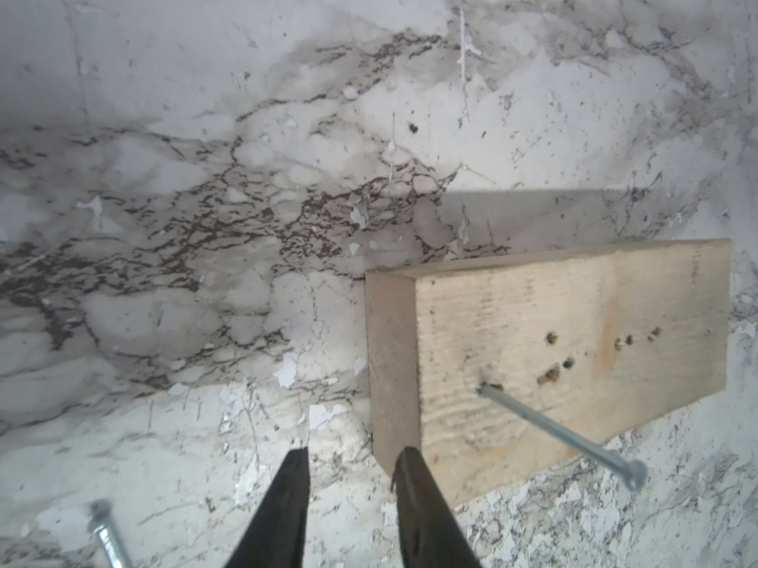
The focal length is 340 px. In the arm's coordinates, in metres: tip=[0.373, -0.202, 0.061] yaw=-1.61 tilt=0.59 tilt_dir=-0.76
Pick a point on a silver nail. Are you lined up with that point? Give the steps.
Silver nail: at (100, 526)
Going straight down, the gripper lands at: (300, 399)
Error right in the picture: about -0.069 m
Error up in the picture: about -0.031 m
Picture right, in the arm's axes = (cos(yaw), sin(yaw)) = (cos(-1.61), sin(-1.61)) = (-0.039, -0.999)
Picture up, in the arm's axes = (-sin(yaw), cos(yaw)) = (0.999, -0.039)
Move = error right * picture right + error up * picture up = -0.069 * (-0.039, -0.999) + (-0.031) * (0.999, -0.039) = (-0.028, 0.070) m
Target = tip + move = (0.373, -0.202) + (-0.028, 0.070) = (0.345, -0.132) m
Length of the move = sqrt((-0.028)^2 + 0.070^2) = 0.075 m
Lined up (within 0.02 m)? 0.075 >= 0.02, so no
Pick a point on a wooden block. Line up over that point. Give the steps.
Wooden block: at (595, 331)
Going straight down, the gripper lands at: (300, 399)
Error right in the picture: about 0.114 m
Error up in the picture: about 0.023 m
Picture right, in the arm's axes = (cos(yaw), sin(yaw)) = (cos(-1.61), sin(-1.61)) = (-0.039, -0.999)
Picture up, in the arm's axes = (-sin(yaw), cos(yaw)) = (0.999, -0.039)
Move = error right * picture right + error up * picture up = 0.114 * (-0.039, -0.999) + 0.023 * (0.999, -0.039) = (0.019, -0.115) m
Target = tip + move = (0.373, -0.202) + (0.019, -0.115) = (0.392, -0.317) m
Length of the move = sqrt(0.019^2 + (-0.115)^2) = 0.117 m
Already lined up (within 0.02 m)? 0.117 >= 0.02, so no
